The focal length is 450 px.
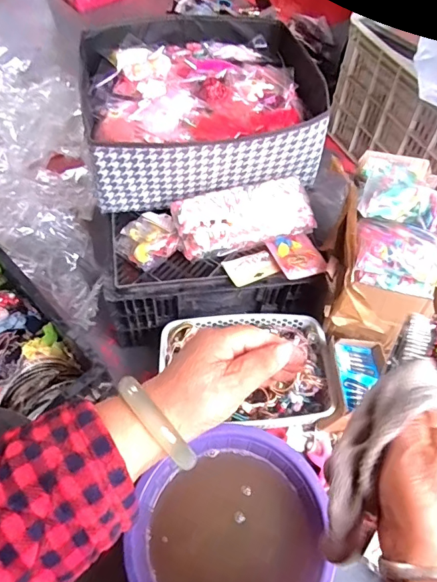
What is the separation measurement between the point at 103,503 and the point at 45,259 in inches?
30.74

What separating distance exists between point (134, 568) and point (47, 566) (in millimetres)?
410

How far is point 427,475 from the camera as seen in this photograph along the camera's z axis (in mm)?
260

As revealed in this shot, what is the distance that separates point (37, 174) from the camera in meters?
1.036

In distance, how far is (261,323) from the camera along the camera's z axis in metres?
0.850

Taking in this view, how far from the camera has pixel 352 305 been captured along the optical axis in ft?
2.299

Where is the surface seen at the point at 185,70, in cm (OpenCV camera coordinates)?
(-6.0, -40.1, 82.3)

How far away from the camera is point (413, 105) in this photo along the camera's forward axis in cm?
99.0

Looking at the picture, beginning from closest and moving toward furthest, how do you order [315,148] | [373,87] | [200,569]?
[315,148] → [200,569] → [373,87]

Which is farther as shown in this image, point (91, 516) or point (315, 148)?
point (315, 148)

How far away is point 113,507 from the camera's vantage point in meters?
0.270

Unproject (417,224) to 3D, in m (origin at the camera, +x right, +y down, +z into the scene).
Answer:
(0.304, -0.101, 0.686)

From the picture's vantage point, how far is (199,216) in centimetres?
74.2

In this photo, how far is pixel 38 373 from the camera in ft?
2.270

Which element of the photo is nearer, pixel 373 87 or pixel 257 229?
pixel 257 229

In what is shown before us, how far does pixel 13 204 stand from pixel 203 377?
23.35 inches

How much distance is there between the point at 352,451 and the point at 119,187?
1.987 ft

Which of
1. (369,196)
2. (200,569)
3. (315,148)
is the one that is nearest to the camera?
(369,196)

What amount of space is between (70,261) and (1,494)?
614 millimetres

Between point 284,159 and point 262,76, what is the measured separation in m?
0.181

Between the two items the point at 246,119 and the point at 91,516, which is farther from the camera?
the point at 246,119

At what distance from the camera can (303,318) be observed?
85.4 cm

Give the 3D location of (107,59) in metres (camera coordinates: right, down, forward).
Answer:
(-0.207, -0.432, 0.847)
